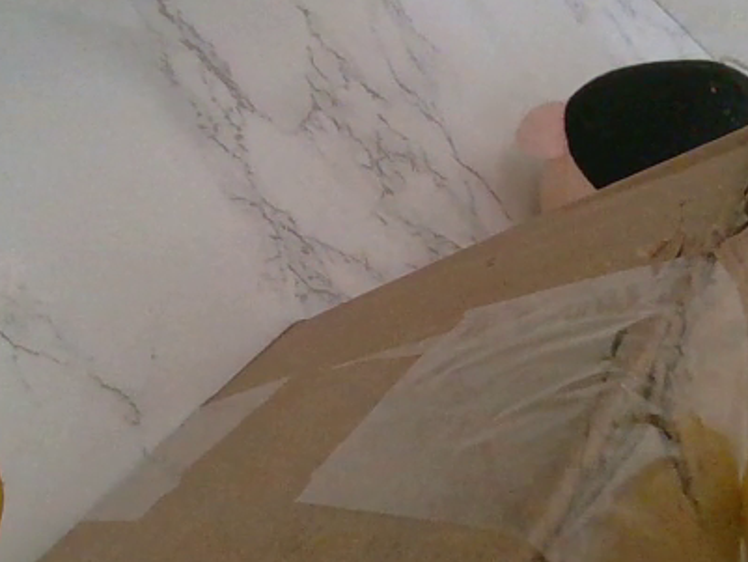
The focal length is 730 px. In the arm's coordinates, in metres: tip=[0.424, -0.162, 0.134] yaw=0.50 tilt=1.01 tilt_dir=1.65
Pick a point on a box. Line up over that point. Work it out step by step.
Box: at (465, 486)
Where the gripper would land: (212, 485)
Gap right in the picture: about 0.008 m
Gap up in the picture: about -0.001 m
Picture right, in the arm's axes = (cos(yaw), sin(yaw)) = (cos(0.50), sin(0.50)) = (0.878, 0.479)
Picture up, in the arm's axes = (-sin(yaw), cos(yaw)) = (-0.479, 0.878)
Move = gap right * picture right + gap up * picture up = 0.008 * (0.878, 0.479) + (-0.001) * (-0.479, 0.878) = (0.008, 0.003) m
New position = tip + move = (0.424, -0.162) + (0.008, 0.003) = (0.432, -0.159) m
Length of the move = sqrt(0.008^2 + 0.003^2) = 0.009 m
Lined up before moving (within 0.02 m)? 0.009 < 0.02, so yes
